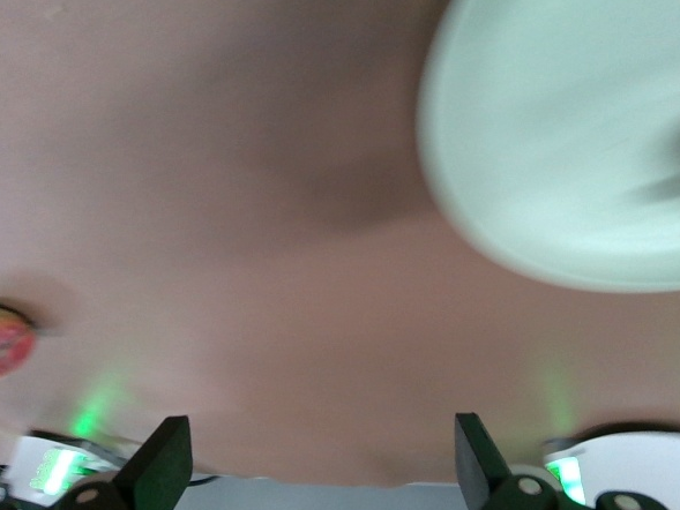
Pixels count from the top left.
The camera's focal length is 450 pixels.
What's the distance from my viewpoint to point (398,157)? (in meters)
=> 0.246 metres or so.
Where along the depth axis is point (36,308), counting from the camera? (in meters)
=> Its depth is about 0.475 metres.
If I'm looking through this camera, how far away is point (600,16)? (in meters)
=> Approximately 0.173 metres.
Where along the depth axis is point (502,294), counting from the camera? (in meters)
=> It's 0.317 metres away.
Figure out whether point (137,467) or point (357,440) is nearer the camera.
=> Point (137,467) is the nearer one.
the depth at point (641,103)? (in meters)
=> Looks like 0.195 metres.
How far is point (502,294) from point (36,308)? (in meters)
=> They're about 0.465 metres apart.
